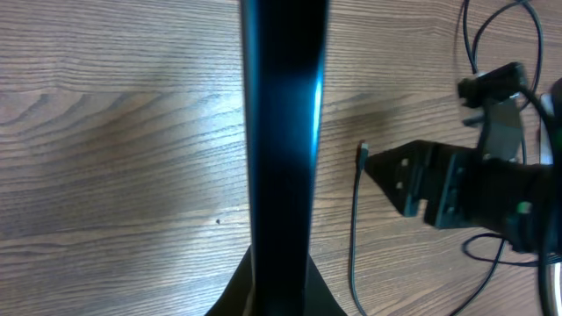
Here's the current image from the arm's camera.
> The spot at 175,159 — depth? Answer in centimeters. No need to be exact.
28 cm
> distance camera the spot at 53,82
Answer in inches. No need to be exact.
10 in
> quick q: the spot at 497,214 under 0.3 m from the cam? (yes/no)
yes
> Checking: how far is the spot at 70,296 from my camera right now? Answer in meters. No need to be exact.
0.26 m
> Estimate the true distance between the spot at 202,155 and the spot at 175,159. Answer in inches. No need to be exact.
1 in
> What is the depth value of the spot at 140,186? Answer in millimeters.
273 mm
